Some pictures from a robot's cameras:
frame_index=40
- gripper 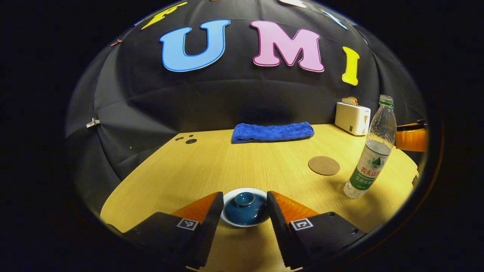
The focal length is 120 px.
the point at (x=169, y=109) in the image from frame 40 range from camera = 50.6 cm.
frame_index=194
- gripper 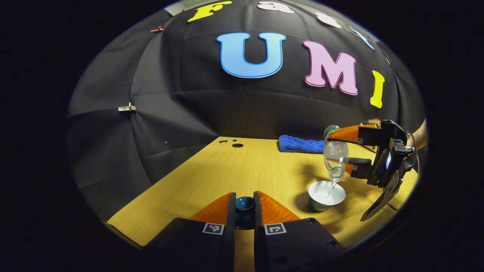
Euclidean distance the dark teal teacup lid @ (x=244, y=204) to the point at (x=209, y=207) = 4.0 cm.
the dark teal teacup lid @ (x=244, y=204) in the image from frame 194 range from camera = 11.7 cm.
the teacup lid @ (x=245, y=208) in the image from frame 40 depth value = 12.3 cm.
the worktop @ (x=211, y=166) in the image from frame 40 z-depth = 32.4 cm.
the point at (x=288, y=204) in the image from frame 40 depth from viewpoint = 10.2 cm.
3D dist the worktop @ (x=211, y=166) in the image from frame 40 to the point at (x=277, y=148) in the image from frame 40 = 22.3 cm.
